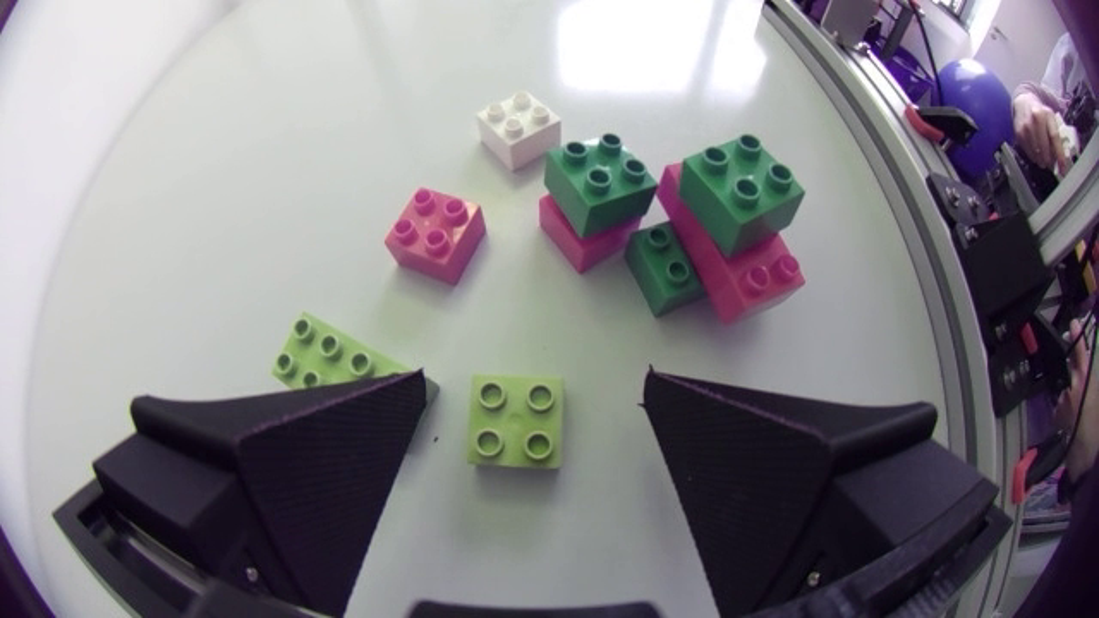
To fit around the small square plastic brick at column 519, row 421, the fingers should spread 3.0 cm.
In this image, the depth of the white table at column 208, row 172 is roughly 21.4 cm.
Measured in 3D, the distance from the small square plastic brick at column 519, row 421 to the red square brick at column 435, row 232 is 8.0 cm.
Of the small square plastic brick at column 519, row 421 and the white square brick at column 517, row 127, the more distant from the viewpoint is the white square brick.
